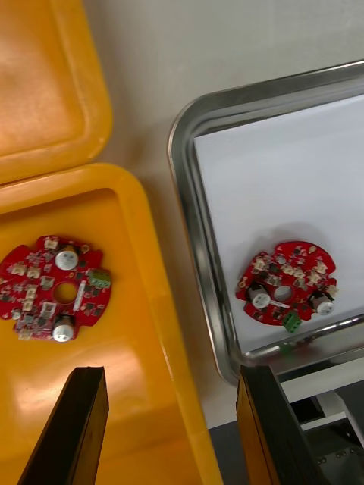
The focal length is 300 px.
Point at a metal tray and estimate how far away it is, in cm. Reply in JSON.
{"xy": [343, 341], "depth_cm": 28.4}
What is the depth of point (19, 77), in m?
0.211
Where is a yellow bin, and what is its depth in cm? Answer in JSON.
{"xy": [54, 107], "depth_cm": 21.9}
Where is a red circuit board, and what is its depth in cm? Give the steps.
Location: (303, 268)
Opposite edges: (236, 291), (330, 275)
Size in the image = √((330 - 236)² + (291 - 275)²) = 95 px
Real size ≈ 8.8 cm
Depth = focal length · real size / size in the image = 300 · 8.8 / 95 = 27.8 cm
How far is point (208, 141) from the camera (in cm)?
24.0
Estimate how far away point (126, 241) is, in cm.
25.0
